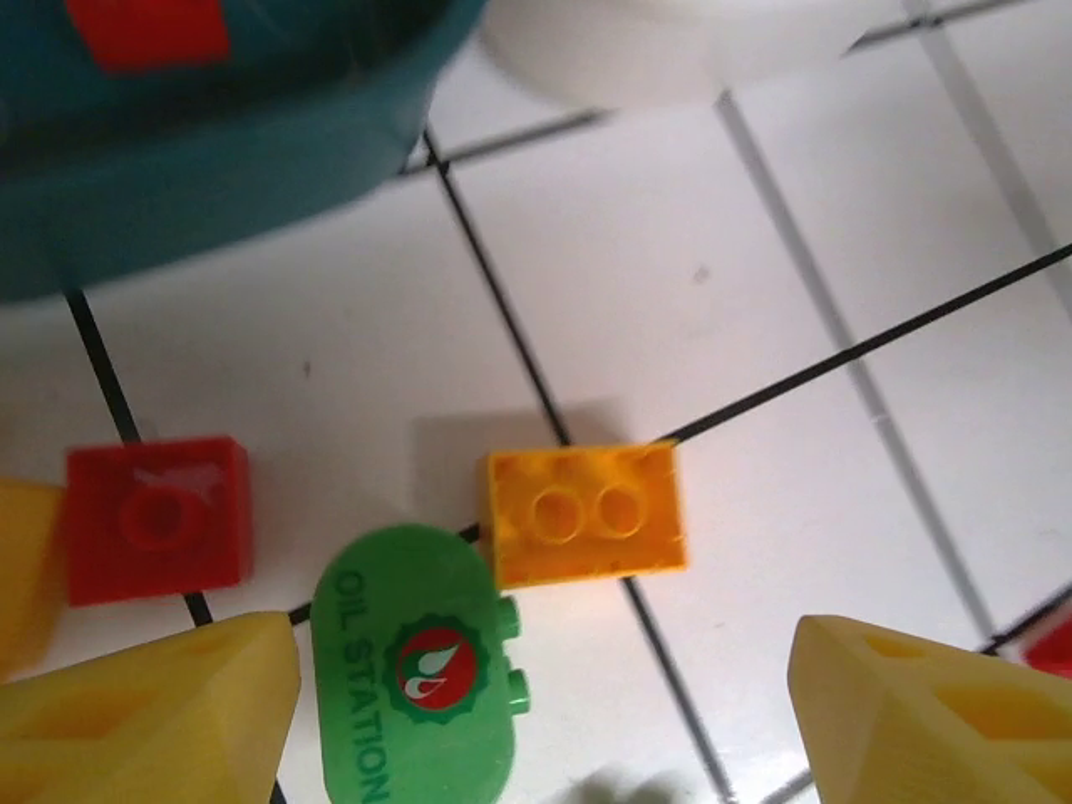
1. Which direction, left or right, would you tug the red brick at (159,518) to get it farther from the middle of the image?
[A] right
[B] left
[B] left
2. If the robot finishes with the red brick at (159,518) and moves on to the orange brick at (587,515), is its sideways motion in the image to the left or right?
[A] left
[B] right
[B] right
